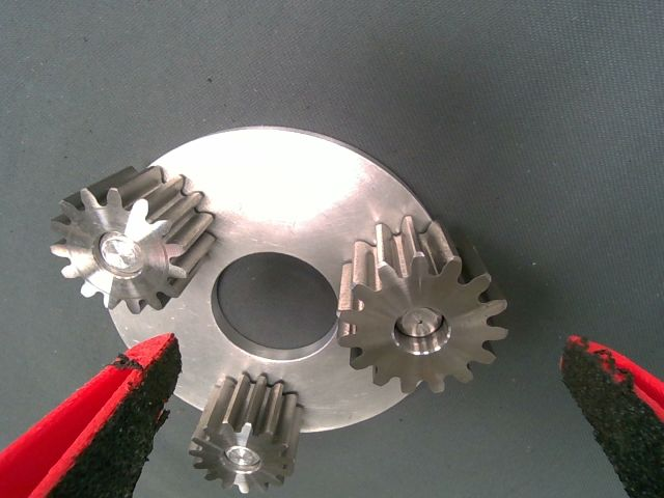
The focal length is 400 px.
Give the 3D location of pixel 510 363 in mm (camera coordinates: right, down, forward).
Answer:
(74, 52, 171)

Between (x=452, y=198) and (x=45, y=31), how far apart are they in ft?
0.477

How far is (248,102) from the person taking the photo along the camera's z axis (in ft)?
0.430

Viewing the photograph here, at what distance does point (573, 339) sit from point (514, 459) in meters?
0.138

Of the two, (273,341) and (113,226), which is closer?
(113,226)

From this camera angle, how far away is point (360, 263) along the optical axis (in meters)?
0.125

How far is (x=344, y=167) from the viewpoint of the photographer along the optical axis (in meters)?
0.132

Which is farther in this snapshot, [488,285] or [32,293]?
[32,293]

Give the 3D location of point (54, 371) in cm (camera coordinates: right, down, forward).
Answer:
(-13.6, 6.2, 18.8)

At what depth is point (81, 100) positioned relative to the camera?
135mm

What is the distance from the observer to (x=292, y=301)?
0.163 metres

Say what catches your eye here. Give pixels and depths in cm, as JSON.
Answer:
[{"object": "larger gear", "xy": [420, 311], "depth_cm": 12.3}]

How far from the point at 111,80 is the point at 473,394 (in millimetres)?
190

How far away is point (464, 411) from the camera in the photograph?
184 millimetres

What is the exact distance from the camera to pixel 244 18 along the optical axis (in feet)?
0.399

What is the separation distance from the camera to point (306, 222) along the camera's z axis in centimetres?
14.0

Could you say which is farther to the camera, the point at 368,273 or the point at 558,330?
the point at 558,330

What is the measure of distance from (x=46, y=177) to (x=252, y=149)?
83mm
